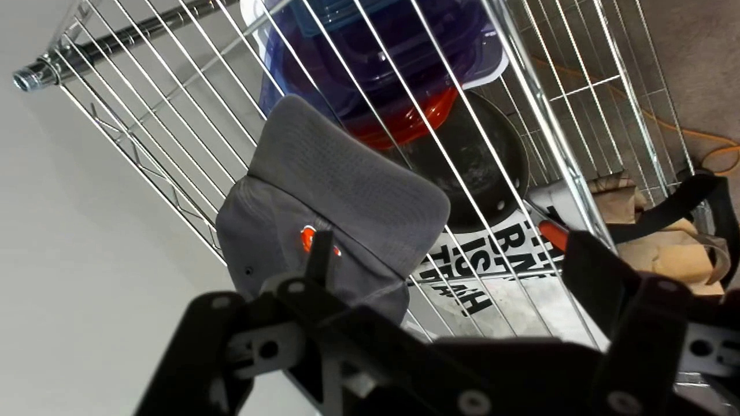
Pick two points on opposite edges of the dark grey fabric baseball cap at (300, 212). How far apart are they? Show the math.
True size ≈ 15.7 cm
Edges: (239, 180), (412, 270)
Apparent size = sqrt((412 - 239)^2 + (270 - 180)^2) = 195 px
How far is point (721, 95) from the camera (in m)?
1.058
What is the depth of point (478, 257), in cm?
67.3
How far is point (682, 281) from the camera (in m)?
0.583
